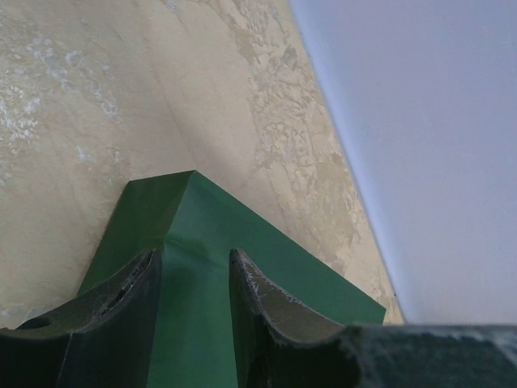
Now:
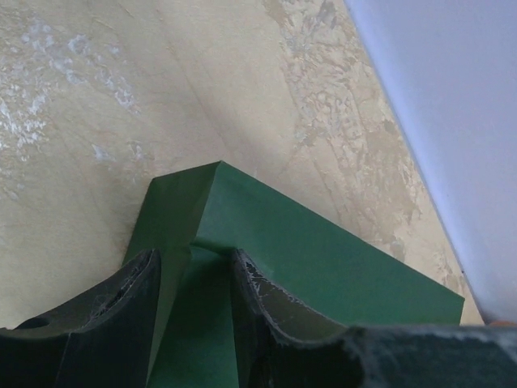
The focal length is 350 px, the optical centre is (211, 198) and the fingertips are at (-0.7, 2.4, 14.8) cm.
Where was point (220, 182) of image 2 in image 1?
[192, 188]
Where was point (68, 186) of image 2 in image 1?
[51, 180]
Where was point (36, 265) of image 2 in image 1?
[14, 247]
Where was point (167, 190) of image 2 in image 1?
[142, 192]
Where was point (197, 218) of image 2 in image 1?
[170, 218]
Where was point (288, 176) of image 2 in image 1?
[246, 193]
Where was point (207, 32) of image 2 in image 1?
[186, 61]
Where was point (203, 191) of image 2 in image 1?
[176, 195]
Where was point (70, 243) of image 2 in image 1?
[47, 231]
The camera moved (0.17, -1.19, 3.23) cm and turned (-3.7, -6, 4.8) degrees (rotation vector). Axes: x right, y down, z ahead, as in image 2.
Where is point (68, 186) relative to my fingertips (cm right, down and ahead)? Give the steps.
In image 1: (51, 180)
Lens distortion: small
Without the rotation = (51, 180) rotated by (3.7, 6, -4.8) degrees = (91, 170)
Shift in x = 91 - 68 = 23 px
Pixels from centre = 91 - 211 = -120 px
Depth = (focal length * move right - pixels from centre * move ahead) / shift = (350 * 0.17 - (-120) * 3.23) / 23 = (59.5 - (-387.6)) / 23 = 447.1 / 23 = 19.4 cm
Right of the camera = (x - centre x) * depth / focal length = (68 - 211) * 19.4 / 350 = -7.9 cm
Down from the camera = (y - centre y) * depth / focal length = (186 - 198) * 19.4 / 350 = -0.7 cm
Offset = (right, down, depth) - fingertips = (-7.9, -0.7, 19.4) - (-0.7, 2.4, 14.8) = (-7.2, -3.1, 4.6) cm
Is that point where the fingertips would close? no
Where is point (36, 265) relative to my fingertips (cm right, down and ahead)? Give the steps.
In image 1: (14, 247)
Lens distortion: small
Without the rotation = (14, 247) rotated by (3.7, 6, -4.8) degrees = (65, 236)
Shift in x = 65 - 36 = 29 px
Pixels from centre = 65 - 211 = -146 px
Depth = (focal length * move right - pixels from centre * move ahead) / shift = (350 * 0.17 - (-146) * 3.23) / 29 = (59.5 - (-471.58)) / 29 = 531.08 / 29 = 18.3 cm
Right of the camera ≈ -9.3 cm
Down from the camera ≈ 3.5 cm
Offset = (right, down, depth) - fingertips = (-9.3, 3.5, 18.3) - (-0.7, 2.4, 14.8) = (-8.6, 1.1, 3.5) cm
Is that point where the fingertips would close? no
